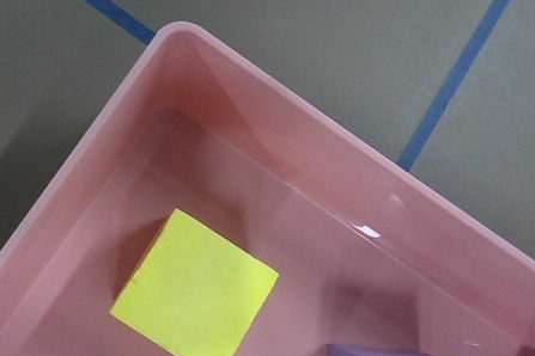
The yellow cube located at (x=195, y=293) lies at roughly 27 centimeters from the camera.
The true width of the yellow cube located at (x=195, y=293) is 6 centimeters.
